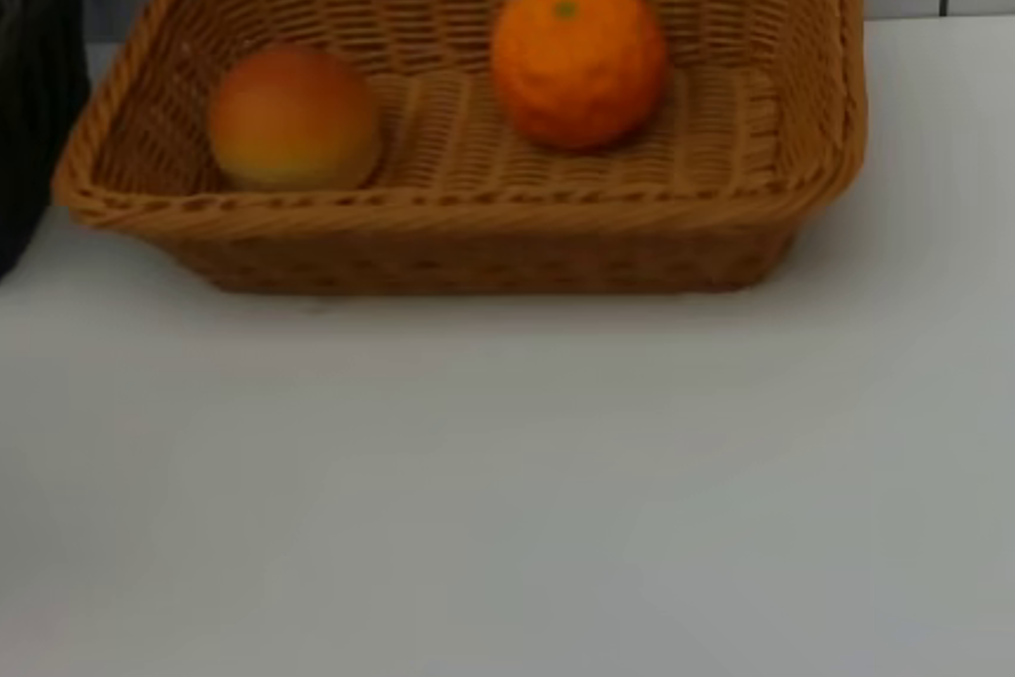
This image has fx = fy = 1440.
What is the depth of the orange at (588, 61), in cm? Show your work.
True size ≈ 6.9 cm
Edge pixels: (493, 61), (666, 61)
Size in pixels = 666 - 493 = 173 px
Depth = focal length × true size / size in pixels = 1440 × 6.9 / 173 = 57.4 cm
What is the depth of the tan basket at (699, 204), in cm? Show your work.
True size ≈ 28.7 cm
Edge pixels: (76, 127), (864, 98)
Size in pixels = √((864 - 76)² + (127 - 98)²) = 789 px
Depth = focal length × true size / size in pixels = 1440 × 28.7 / 789 = 52.4 cm
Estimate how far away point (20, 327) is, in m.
0.563
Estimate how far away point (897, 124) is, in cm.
61.0
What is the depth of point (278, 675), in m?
0.450
